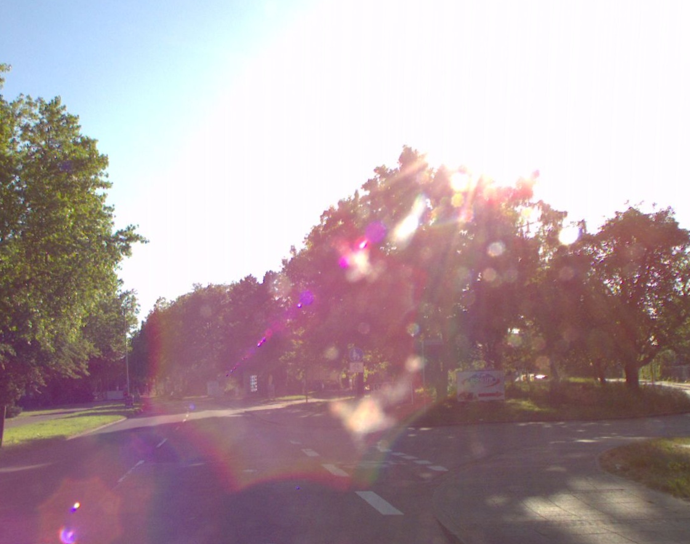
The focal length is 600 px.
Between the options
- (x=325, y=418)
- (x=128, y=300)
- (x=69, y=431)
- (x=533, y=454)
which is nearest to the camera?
(x=533, y=454)

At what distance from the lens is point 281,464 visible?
11.3m

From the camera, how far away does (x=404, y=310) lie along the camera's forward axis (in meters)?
28.5

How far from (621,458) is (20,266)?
2939cm

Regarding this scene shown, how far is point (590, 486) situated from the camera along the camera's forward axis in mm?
8160

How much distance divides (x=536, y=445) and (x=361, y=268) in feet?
58.0

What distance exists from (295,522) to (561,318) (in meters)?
27.8

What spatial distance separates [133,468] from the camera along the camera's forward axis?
35.8ft

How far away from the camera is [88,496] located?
25.6 feet

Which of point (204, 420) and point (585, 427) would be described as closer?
point (585, 427)

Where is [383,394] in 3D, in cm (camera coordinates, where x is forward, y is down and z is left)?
(2523, 506, -143)

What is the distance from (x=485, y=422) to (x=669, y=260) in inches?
556

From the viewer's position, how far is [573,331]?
37687 mm

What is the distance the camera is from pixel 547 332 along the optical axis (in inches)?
1227

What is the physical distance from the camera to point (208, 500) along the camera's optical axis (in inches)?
296

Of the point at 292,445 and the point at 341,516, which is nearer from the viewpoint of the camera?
the point at 341,516

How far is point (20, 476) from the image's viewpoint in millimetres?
10311

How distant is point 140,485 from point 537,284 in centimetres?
2443

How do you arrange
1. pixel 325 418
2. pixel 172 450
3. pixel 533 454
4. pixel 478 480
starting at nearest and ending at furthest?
1. pixel 478 480
2. pixel 533 454
3. pixel 172 450
4. pixel 325 418

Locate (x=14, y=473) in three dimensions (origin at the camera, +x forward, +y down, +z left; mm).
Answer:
(10850, 4013, 6851)

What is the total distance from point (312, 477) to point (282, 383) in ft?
182

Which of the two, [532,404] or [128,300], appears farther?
[128,300]

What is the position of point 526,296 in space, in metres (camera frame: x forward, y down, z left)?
(32.34, 1.41, -8.50)
